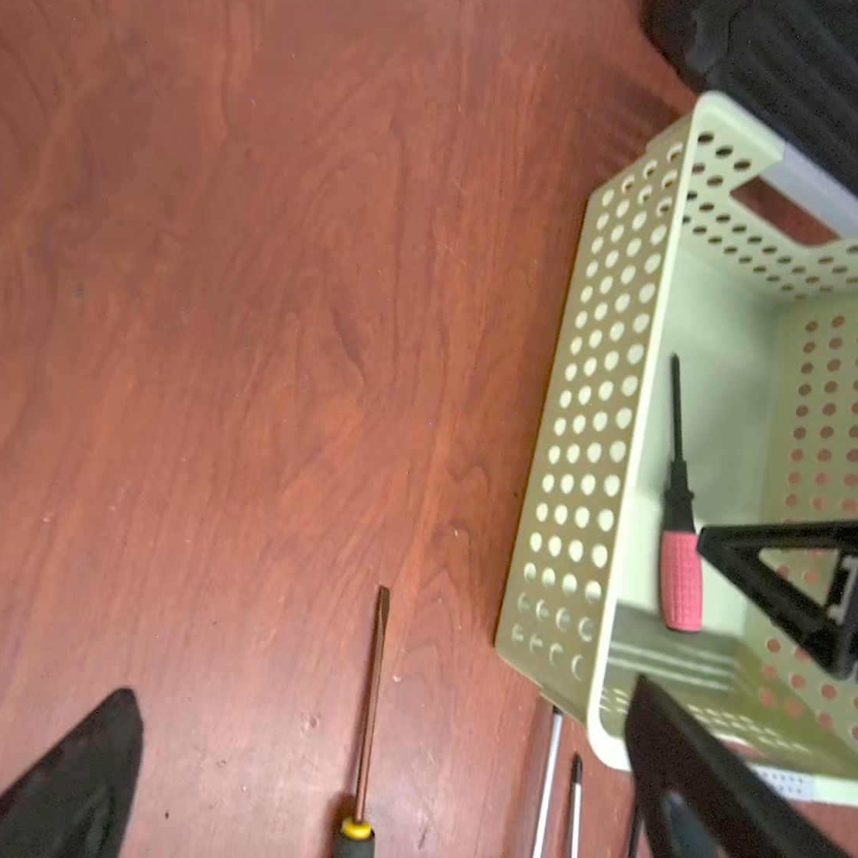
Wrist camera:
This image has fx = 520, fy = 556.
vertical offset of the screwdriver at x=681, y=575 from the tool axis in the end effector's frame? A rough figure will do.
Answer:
Down: 14 cm.
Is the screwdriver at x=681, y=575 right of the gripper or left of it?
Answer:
Right.
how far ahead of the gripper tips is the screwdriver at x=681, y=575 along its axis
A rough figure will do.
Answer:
Approximately 17 cm.
